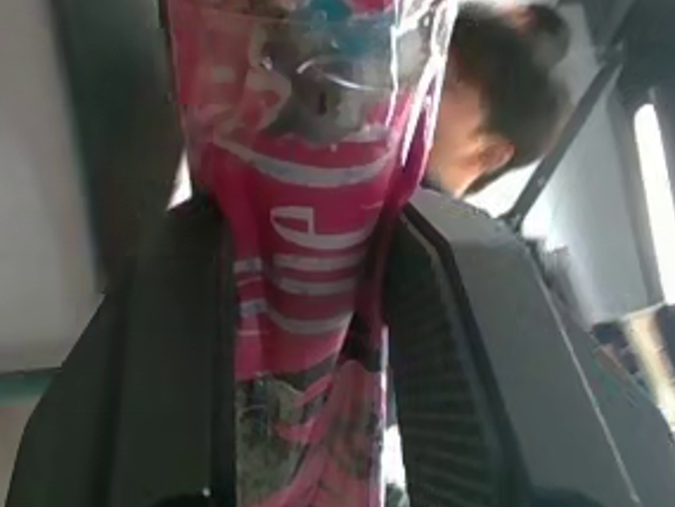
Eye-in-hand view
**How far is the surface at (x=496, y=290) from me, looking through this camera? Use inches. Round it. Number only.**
3

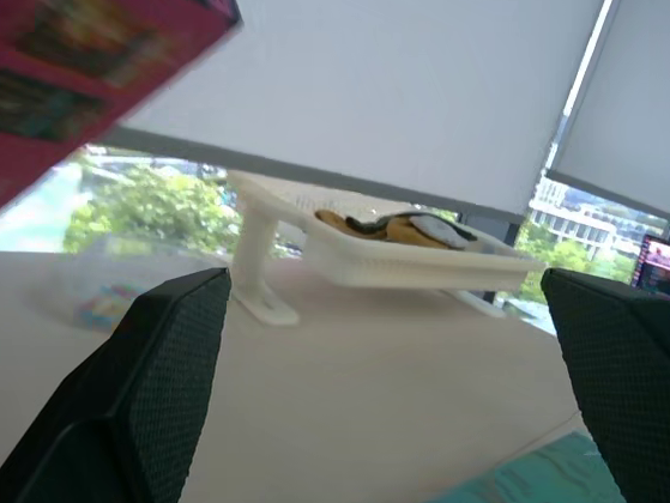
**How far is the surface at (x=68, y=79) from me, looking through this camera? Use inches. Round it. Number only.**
6

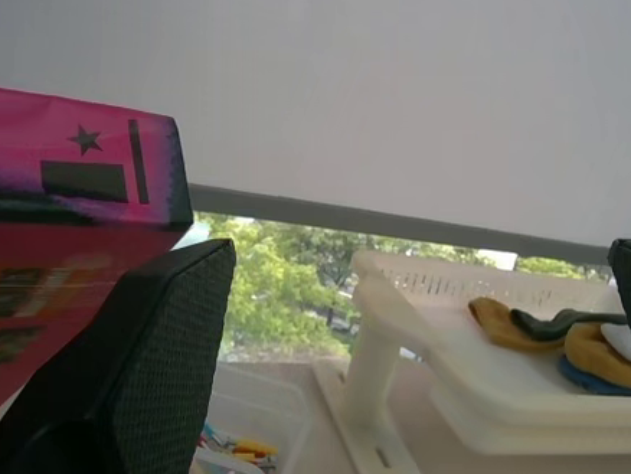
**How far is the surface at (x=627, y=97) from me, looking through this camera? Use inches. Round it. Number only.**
27

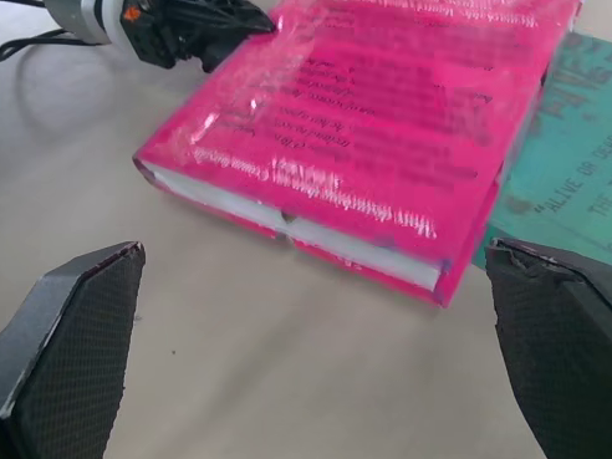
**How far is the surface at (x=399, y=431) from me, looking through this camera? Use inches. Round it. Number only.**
8

